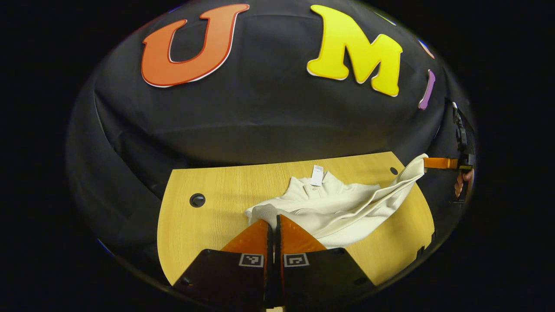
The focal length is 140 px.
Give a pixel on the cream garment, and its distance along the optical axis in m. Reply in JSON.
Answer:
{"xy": [334, 207], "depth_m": 0.354}

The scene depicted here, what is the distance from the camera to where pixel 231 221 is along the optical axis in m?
0.321

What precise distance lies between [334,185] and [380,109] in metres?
0.342

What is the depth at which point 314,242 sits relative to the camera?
8.8 cm

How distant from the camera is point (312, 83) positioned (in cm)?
27.9

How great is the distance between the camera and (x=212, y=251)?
0.064 meters

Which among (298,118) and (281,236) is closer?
(281,236)

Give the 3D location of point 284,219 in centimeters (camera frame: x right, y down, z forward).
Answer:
(0.7, 7.2, 13.2)

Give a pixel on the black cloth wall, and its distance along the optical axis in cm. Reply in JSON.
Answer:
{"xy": [260, 117], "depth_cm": 34.2}

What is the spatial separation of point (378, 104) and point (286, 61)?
1.100 ft

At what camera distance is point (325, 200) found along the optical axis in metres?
0.374

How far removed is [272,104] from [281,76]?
8.2 cm

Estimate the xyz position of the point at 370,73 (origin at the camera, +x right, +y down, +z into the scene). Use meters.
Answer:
(0.256, -0.264, 0.241)

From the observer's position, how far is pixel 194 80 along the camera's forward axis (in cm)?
23.2

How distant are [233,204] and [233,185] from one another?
7.6 centimetres

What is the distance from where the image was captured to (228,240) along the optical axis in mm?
276

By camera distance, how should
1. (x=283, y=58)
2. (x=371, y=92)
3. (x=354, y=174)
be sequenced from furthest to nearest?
(x=354, y=174) → (x=371, y=92) → (x=283, y=58)

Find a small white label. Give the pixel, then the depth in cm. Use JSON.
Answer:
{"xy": [318, 175], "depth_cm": 45.0}

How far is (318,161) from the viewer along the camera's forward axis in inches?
20.17

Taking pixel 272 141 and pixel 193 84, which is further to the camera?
pixel 272 141

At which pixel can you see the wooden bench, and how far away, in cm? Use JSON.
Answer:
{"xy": [208, 220], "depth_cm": 31.2}
